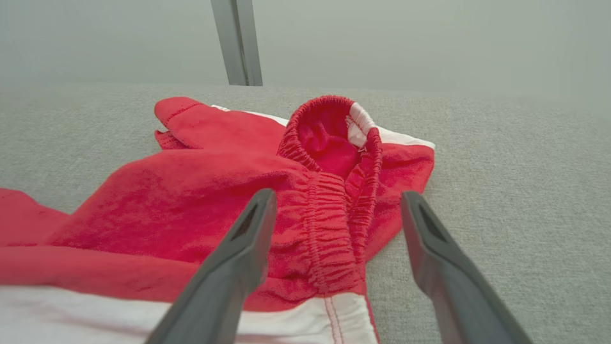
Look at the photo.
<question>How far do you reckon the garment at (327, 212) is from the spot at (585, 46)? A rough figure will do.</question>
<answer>about 73 cm</answer>
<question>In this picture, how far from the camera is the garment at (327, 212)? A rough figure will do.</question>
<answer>about 15 cm</answer>
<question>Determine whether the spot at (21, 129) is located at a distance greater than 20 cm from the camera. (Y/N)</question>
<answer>Y</answer>
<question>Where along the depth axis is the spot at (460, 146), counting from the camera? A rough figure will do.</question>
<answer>about 27 cm</answer>
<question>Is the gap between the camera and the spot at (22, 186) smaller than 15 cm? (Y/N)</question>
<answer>N</answer>
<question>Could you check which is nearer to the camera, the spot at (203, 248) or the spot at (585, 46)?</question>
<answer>the spot at (203, 248)</answer>
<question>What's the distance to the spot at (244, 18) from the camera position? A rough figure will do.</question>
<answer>about 62 cm</answer>
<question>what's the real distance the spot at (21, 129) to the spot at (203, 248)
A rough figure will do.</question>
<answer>about 28 cm</answer>
